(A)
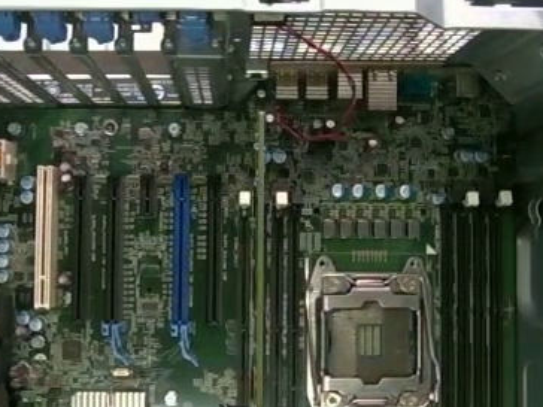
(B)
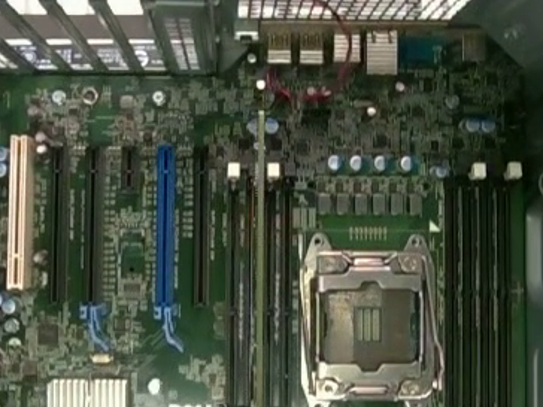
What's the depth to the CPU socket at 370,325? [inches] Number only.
13.2
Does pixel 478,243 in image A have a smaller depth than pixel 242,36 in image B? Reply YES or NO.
NO
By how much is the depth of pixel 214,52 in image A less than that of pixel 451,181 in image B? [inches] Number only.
3.4
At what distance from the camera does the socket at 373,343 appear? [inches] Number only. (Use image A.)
14.2
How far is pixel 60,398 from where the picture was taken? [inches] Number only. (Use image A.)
13.7
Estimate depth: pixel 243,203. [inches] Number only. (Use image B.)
13.2
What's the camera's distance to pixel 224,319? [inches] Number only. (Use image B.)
13.0
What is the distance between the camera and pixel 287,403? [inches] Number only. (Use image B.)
13.0
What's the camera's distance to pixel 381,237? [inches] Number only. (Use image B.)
13.4
